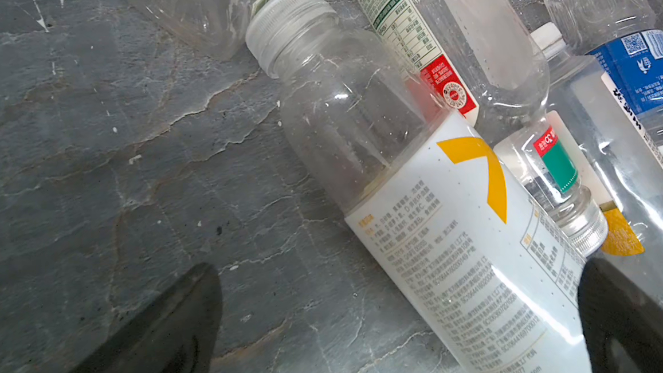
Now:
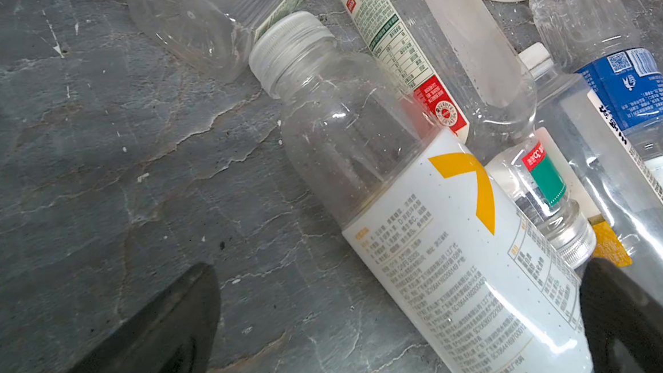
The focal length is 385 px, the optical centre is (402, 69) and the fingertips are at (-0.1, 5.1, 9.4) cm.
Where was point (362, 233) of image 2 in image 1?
[366, 221]
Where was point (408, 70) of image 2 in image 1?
[415, 49]
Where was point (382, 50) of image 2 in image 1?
[387, 27]
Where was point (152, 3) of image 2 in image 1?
out of view
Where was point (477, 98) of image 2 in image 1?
[486, 79]
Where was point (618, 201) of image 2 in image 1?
[630, 188]
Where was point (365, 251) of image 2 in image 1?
[369, 238]
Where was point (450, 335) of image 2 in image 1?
[459, 326]
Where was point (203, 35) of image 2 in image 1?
[197, 9]
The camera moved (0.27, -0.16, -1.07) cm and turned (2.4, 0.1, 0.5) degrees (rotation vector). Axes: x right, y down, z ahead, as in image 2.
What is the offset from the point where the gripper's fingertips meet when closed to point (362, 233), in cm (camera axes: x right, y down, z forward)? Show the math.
Same point in image 1: (366, 221)
Lens distortion: small
With the camera's turn undone = (366, 221) rotated by (-2.4, -0.1, -0.5) degrees = (366, 240)
Disparity in y = 240 − 233 = 7 px, too small to triangulate
Estimated depth ≈ 15.5 cm
Right of the camera ≈ -1.6 cm
Down from the camera ≈ 6.2 cm
From the fingertips = (right, down, depth) − fingertips = (-1.6, 6.2, 15.5) − (-0.1, 5.1, 9.4) = (-1.5, 1.1, 6.1) cm
Would the fingertips close on that exact spot? no
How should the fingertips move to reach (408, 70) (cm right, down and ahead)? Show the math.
Same point in image 1: (415, 49)
Lens distortion: small
With the camera's turn undone = (415, 49) rotated by (-2.4, -0.1, -0.5) degrees = (414, 65)
Disparity in x = 414 − 408 = 6 px, too small to triangulate
Estimated depth ≈ 20.5 cm
Right of the camera = (x − centre x) × depth / focal length = (408 − 402) × 20.5 / 385 = 0.3 cm
Down from the camera = (y − centre y) × depth / focal length = (70 − 69) × 20.5 / 385 = 0.1 cm
From the fingertips = (right, down, depth) − fingertips = (0.3, 0.1, 20.5) − (-0.1, 5.1, 9.4) = (0.4, -5.0, 11.1) cm
Would the fingertips close on that exact spot? no
